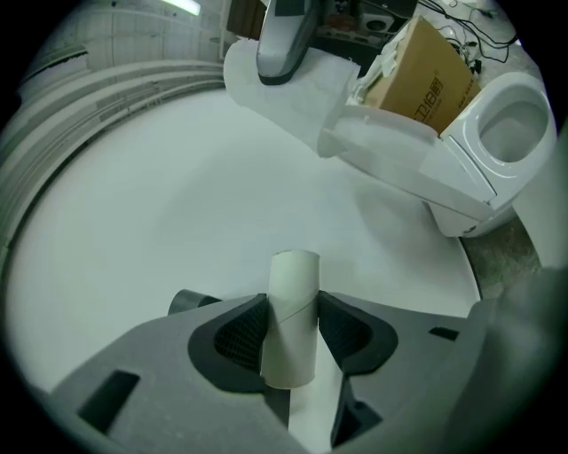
Compute the depth of the spot at (261, 230) in camera coordinates. In centimeters, please.
about 22.4 centimetres
The spot at (317, 168) — depth? In centimeters, please.
about 35.6 centimetres
What distance is the spot at (208, 217) from the camera at? In centimeters, please.
about 21.6 centimetres
farther from camera: the spot at (200, 239) or the spot at (237, 185)?
the spot at (237, 185)
Are the camera and the spot at (385, 298) separated by more than 9.1 centimetres?
yes
Length of the straight line joining the spot at (385, 298) and the spot at (208, 217)? In centimeters, please.
about 35.6 centimetres
